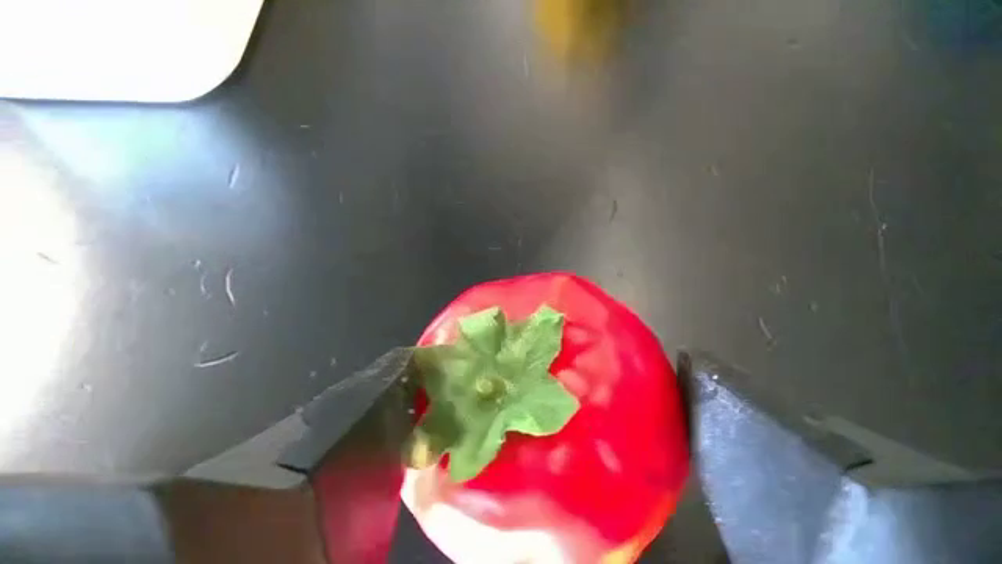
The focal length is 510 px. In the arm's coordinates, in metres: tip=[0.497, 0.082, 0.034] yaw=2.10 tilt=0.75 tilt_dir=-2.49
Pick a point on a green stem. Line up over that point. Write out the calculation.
Green stem: pixel (489, 389)
Where the gripper would land: (551, 374)
Error right in the image: about -0.010 m
Error up in the image: about -0.007 m
Image right, in the arm's axes = (cos(yaw), sin(yaw)) = (cos(2.10), sin(2.10)) = (-0.505, 0.863)
Image up, in the arm's axes = (-sin(yaw), cos(yaw)) = (-0.863, -0.505)
Move = error right * image right + error up * image up = -0.010 * (-0.505, 0.863) + (-0.007) * (-0.863, -0.505) = (0.011, -0.005) m
New position = tip + move = (0.497, 0.082) + (0.011, -0.005) = (0.508, 0.077) m
Length of the move = sqrt(0.011^2 + (-0.005)^2) = 0.012 m
Lined up before moving (within 0.02 m)? 0.012 < 0.02, so yes
